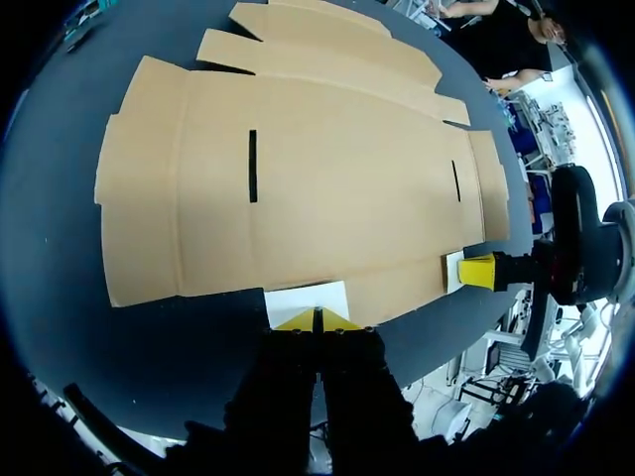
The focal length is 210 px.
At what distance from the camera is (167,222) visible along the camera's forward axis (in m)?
0.089

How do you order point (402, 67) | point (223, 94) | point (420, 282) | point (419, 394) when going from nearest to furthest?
point (223, 94) < point (420, 282) < point (402, 67) < point (419, 394)

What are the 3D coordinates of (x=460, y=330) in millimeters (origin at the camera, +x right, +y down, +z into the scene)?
(150, 104, 167)

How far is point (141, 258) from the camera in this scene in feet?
0.270

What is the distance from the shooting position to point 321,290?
0.375 feet

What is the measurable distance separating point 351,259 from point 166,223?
0.357 feet

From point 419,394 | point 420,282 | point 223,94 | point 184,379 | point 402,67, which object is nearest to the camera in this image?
point 184,379

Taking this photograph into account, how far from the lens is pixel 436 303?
154 mm

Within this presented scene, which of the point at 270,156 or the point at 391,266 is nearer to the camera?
the point at 270,156

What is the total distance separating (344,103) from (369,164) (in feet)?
0.179

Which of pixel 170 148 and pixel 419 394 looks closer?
pixel 170 148

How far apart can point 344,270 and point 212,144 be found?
0.355 feet

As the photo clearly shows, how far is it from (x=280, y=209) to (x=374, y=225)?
62 millimetres

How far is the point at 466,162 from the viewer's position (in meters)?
0.196

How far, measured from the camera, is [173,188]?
0.300 feet

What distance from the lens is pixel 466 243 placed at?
17.5cm

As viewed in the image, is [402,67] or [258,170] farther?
[402,67]

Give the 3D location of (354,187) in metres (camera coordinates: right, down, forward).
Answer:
(0.023, -0.029, 0.133)

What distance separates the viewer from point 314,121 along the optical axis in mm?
129

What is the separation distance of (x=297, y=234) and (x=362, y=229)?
0.043 m

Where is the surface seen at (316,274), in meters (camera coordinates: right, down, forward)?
(-0.002, 0.023, 0.117)

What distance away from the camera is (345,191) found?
0.427 feet

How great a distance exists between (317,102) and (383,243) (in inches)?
4.38
